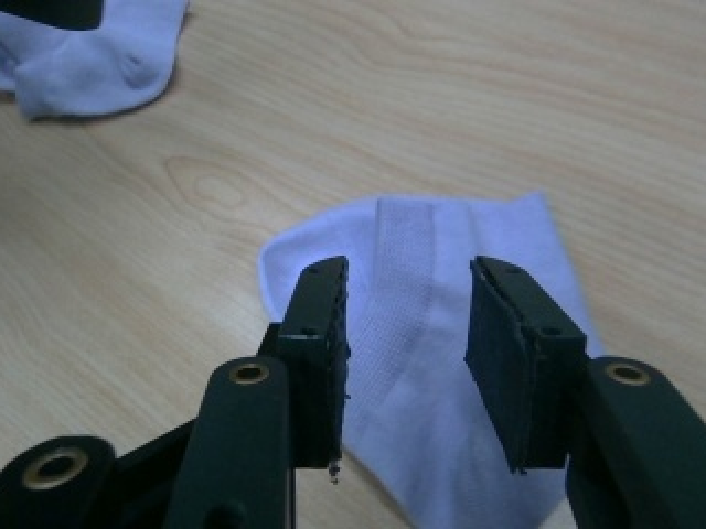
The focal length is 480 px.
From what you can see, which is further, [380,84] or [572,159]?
[380,84]

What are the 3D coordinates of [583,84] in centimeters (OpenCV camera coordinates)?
(9.7, -7.6, 19.7)

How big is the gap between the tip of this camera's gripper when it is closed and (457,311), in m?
0.023

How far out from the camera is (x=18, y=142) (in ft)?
0.721

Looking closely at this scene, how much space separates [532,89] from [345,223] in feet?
0.348

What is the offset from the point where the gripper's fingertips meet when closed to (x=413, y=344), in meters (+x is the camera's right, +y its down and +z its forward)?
(0.003, 0.014, 0.009)

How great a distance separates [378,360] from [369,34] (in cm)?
17.7

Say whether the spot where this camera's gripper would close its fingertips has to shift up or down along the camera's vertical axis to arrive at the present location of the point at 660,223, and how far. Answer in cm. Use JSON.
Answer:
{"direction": "up", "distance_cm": 2.0}

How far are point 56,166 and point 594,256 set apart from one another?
0.217 meters

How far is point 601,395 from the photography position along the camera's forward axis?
2.40 inches

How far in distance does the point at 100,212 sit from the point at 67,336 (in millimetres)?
52

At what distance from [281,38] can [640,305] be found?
0.199 meters

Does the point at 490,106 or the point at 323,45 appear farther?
the point at 323,45

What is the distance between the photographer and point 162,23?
9.74 inches

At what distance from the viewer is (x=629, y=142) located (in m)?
0.178

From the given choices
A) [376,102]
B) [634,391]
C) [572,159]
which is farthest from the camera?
[376,102]

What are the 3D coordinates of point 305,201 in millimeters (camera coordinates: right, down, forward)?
(-18, -24, 182)

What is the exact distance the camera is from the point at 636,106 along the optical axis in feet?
0.614

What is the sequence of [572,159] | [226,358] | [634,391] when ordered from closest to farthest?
[634,391], [226,358], [572,159]

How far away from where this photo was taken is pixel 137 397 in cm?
14.8

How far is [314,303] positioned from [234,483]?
35mm

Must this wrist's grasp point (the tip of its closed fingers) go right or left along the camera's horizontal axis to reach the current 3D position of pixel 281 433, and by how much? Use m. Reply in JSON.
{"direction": "left", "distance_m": 0.021}

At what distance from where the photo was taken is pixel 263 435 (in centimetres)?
5.6

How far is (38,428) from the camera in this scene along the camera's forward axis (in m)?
0.147

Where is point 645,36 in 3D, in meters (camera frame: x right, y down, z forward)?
(0.131, -0.102, 0.208)

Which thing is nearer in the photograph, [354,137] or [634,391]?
[634,391]

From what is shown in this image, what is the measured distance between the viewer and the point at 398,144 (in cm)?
19.2
